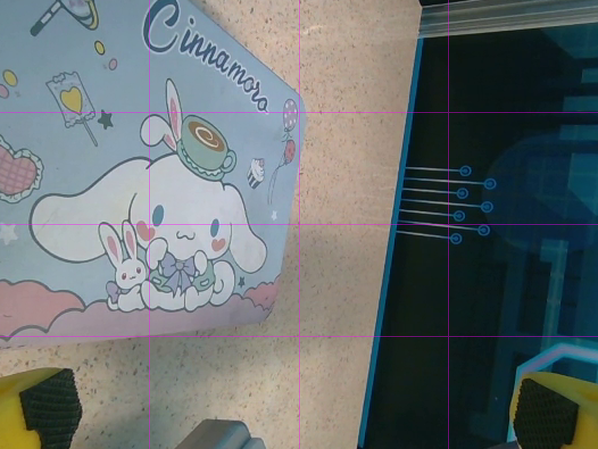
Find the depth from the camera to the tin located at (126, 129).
~14.8 cm
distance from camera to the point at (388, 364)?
~73.8 cm
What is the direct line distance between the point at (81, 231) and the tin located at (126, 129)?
~3.8 cm
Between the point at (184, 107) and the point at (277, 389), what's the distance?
~32.9 cm
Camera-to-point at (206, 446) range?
~18.8 cm
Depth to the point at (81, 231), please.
~13.7 cm
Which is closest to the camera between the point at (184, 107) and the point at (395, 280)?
The point at (184, 107)
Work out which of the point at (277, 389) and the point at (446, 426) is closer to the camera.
The point at (277, 389)
